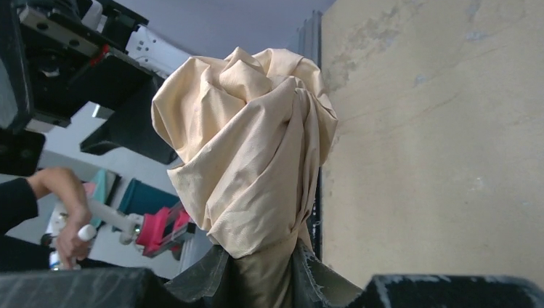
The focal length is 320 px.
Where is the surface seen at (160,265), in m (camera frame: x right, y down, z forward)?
(-0.420, 0.421, 1.179)

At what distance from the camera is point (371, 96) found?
1.478ft

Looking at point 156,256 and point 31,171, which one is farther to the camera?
point 156,256

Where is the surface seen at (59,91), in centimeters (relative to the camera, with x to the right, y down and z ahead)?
(-17.0, -5.0, 24.8)

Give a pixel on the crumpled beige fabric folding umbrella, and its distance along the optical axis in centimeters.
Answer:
(246, 158), 10.3 centimeters

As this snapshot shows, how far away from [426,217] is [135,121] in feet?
0.93

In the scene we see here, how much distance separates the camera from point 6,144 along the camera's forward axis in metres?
0.26

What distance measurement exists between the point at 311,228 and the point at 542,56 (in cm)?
32.0

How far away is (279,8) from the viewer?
2.327 feet

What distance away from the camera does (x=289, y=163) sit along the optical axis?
0.11m

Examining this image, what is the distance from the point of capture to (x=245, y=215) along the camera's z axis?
103 millimetres

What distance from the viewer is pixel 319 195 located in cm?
47.3

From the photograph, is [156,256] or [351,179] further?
[156,256]

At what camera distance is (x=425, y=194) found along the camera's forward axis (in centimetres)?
32.3

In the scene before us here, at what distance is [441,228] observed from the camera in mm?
295

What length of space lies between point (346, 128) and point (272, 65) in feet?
1.19

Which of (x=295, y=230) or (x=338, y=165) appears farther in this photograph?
(x=338, y=165)

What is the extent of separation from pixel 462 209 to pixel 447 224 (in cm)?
1.9
